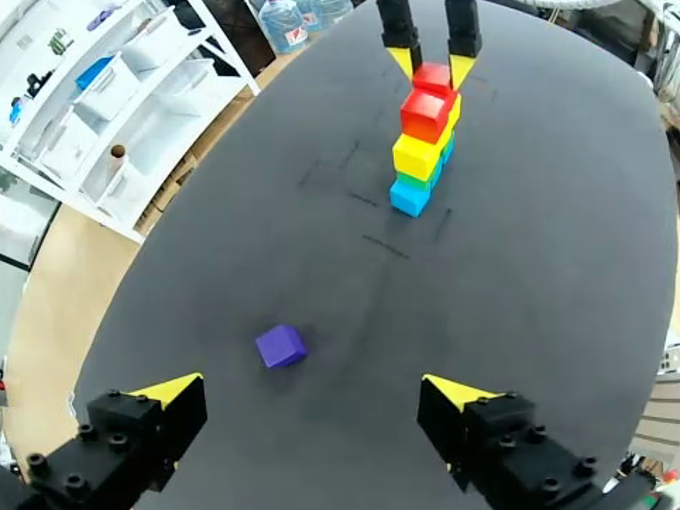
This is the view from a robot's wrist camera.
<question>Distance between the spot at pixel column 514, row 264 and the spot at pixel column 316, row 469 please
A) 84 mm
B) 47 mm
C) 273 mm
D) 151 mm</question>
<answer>C</answer>
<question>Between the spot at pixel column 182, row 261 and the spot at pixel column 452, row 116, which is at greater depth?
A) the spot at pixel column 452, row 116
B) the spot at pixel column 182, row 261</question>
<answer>B</answer>
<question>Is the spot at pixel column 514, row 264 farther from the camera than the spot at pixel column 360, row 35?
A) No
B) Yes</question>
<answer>A</answer>
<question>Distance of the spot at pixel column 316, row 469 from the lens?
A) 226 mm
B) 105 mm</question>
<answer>A</answer>
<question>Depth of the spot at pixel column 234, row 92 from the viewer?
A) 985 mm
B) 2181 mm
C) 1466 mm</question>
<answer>C</answer>
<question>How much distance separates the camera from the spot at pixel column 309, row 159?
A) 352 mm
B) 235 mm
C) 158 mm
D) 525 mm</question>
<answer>A</answer>
